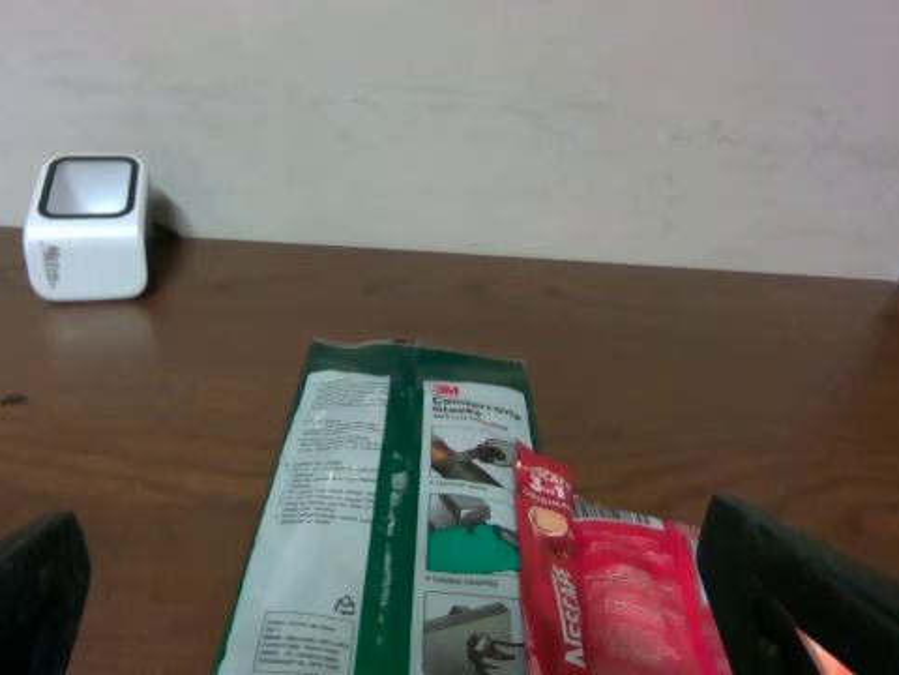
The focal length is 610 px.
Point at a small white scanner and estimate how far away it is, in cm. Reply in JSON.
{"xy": [85, 224], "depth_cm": 45.9}
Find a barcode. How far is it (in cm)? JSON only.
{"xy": [589, 512], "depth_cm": 28.1}
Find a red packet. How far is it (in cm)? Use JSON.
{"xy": [551, 612], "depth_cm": 23.1}
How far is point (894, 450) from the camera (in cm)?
39.8
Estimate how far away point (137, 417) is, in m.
0.377
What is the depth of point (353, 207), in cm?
59.1
